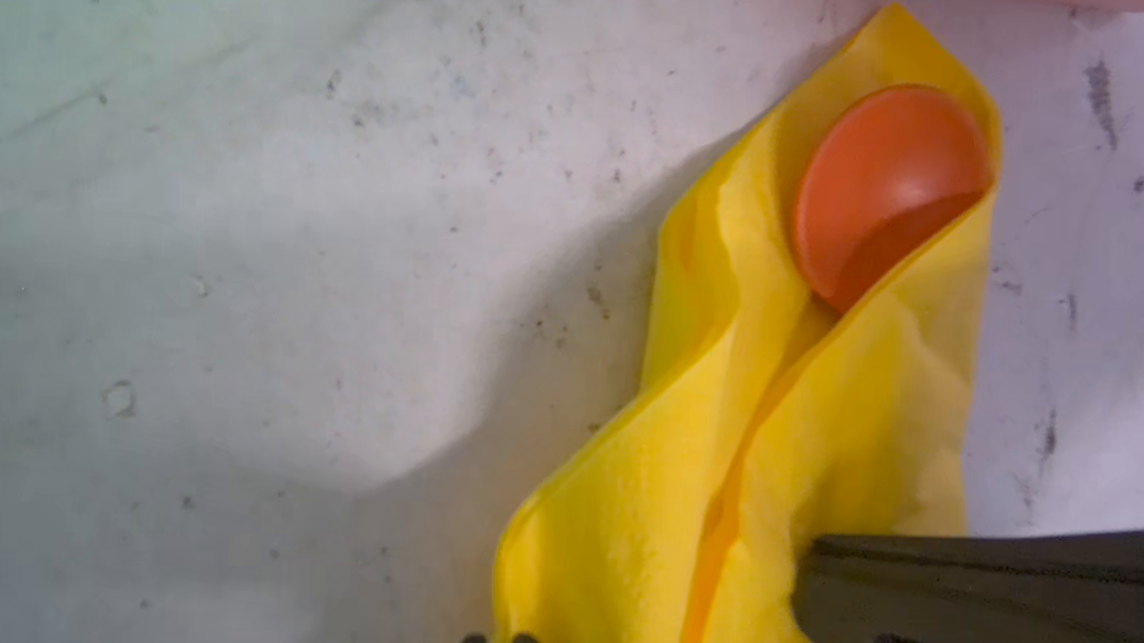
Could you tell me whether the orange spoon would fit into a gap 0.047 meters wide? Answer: yes
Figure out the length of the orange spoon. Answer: 0.046 meters
